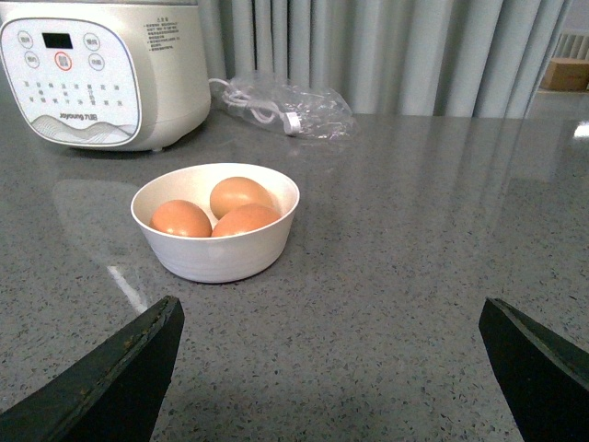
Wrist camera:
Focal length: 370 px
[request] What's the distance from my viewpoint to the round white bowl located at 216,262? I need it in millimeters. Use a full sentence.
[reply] The z-distance from the camera to the round white bowl located at 216,262 is 232 mm.
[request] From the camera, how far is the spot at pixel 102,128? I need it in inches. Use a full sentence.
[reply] The spot at pixel 102,128 appears at a camera distance of 16 in.
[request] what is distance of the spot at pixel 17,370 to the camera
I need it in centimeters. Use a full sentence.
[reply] The spot at pixel 17,370 appears at a camera distance of 19 cm.
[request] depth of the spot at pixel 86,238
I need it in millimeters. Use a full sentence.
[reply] Relative to the camera, the spot at pixel 86,238 sits at a depth of 299 mm.
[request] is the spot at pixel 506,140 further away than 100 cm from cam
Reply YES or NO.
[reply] NO
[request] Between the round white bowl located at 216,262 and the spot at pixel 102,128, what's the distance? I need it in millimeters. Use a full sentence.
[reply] The estimated distance from the spot at pixel 102,128 to the round white bowl located at 216,262 is 276 mm.
